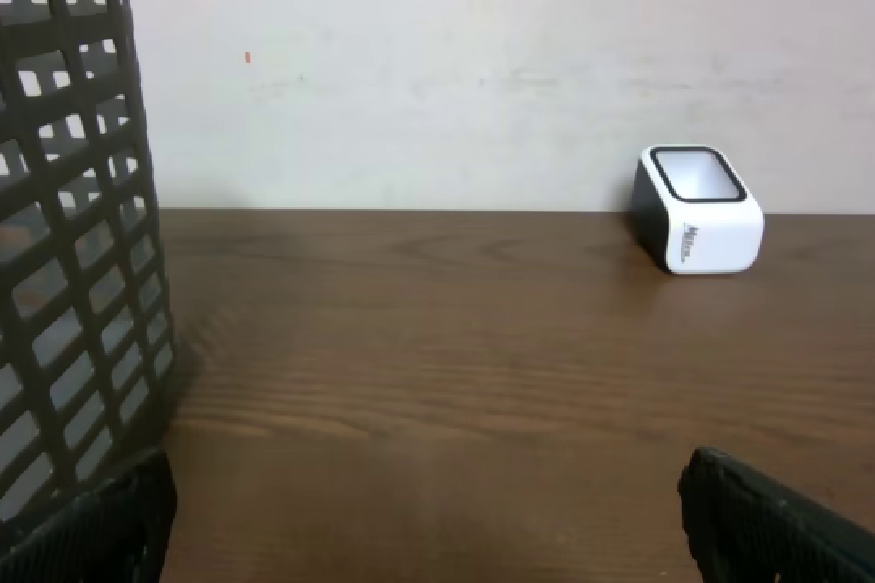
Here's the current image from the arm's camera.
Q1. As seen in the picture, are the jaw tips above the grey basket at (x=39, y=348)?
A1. No.

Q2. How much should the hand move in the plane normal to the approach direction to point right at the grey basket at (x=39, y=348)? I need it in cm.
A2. 14.3 centimeters to the left / 3.3 centimeters down.

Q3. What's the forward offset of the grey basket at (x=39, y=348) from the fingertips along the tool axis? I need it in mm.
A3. 95 millimeters.

